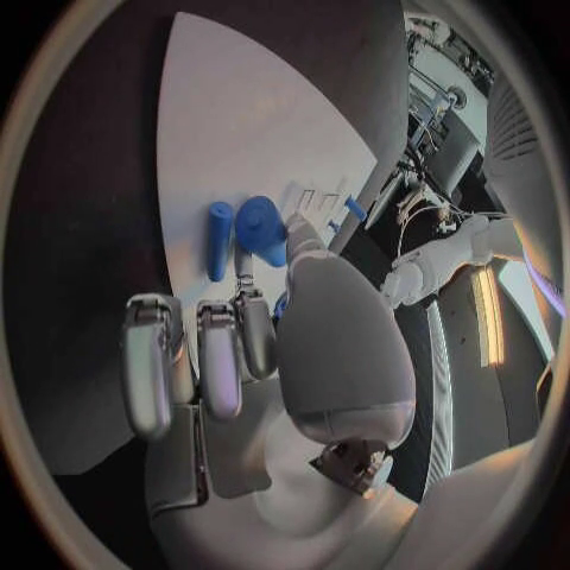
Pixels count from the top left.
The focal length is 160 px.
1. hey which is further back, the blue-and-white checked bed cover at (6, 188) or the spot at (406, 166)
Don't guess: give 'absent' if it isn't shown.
absent
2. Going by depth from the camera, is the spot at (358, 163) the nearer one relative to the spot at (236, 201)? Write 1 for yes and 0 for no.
0
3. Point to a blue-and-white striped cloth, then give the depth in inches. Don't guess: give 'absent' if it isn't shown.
absent
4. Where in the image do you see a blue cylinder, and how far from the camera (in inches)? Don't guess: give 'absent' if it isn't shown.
(219, 238), 3.5 in
